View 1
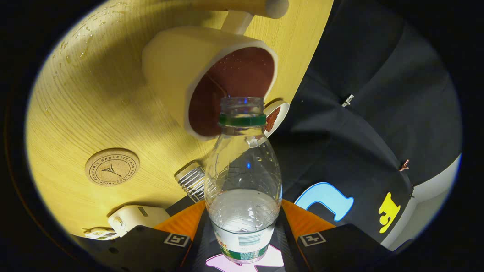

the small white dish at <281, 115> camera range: 60.1 cm
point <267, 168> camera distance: 9.4 cm
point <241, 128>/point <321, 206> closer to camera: point <241, 128>
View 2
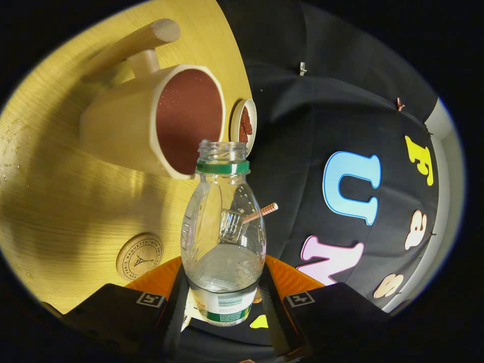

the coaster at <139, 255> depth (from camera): 21.9 cm
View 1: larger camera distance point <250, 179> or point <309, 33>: point <309, 33>
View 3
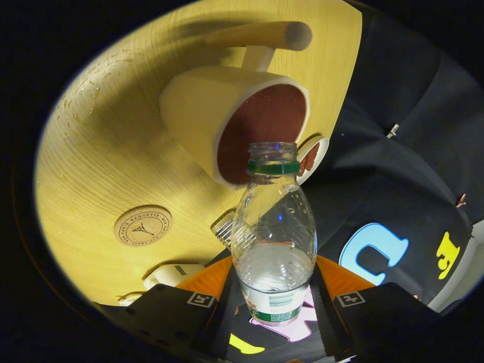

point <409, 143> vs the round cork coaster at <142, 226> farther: point <409, 143>
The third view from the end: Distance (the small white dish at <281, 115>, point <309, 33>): 39.3 cm
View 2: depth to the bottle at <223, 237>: 8.9 cm
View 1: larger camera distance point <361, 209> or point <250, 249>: point <361, 209>
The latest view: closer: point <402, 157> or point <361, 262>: point <361, 262>
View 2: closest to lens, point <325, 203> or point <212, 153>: point <212, 153>
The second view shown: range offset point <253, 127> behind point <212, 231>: 57.0 cm
